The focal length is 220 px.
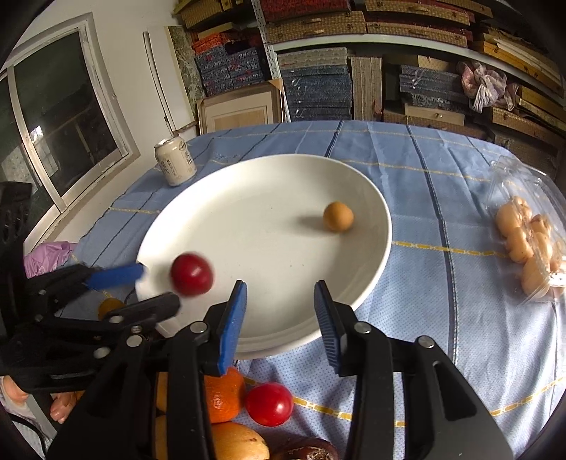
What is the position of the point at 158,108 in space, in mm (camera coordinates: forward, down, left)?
(1095, -821, 798)

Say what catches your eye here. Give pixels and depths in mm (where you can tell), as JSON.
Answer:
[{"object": "blue cloth", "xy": [459, 282], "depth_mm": 141}, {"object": "round table", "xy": [442, 198], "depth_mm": 218}, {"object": "white plate", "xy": [269, 198], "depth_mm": 270}, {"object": "metal-framed window", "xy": [59, 130]}, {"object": "pale framed panel", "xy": [241, 113], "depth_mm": 1195}]

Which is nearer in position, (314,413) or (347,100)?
(314,413)

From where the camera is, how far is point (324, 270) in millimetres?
180

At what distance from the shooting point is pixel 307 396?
0.115 meters

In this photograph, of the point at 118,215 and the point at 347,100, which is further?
the point at 347,100

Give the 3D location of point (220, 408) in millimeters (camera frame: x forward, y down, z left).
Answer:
(92, 102, 34)

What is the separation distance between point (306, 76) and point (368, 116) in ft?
1.377

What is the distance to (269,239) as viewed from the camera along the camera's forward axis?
0.723 ft

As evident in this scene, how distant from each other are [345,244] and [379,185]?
0.124m

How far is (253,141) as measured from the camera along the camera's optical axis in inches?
18.56

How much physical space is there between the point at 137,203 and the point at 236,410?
1.449 ft

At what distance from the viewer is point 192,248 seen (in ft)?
0.775

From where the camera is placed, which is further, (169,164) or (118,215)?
(118,215)

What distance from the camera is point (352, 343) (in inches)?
2.85

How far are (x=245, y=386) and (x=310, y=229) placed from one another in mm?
155

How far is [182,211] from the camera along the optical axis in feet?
0.868

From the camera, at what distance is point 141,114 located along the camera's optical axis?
1009 mm
